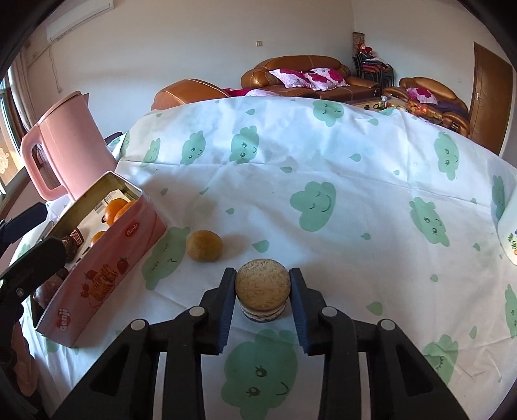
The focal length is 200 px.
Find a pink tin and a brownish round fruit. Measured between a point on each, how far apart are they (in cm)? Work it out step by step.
Pink tin: pixel (107, 271), depth ≈ 14.1 cm
Brownish round fruit: pixel (204, 246), depth ≈ 14.9 cm
Offset in the image plane ≈ 10.4 cm
Depth offset = 14.9 - 14.1 = 0.8 cm
Straight-line distance = sqrt(offset in the image plane^2 + depth offset^2) = sqrt(10.4^2 + 0.8^2) = 10.4 cm
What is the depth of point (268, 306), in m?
0.100
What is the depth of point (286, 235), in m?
0.166
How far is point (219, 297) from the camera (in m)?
0.089
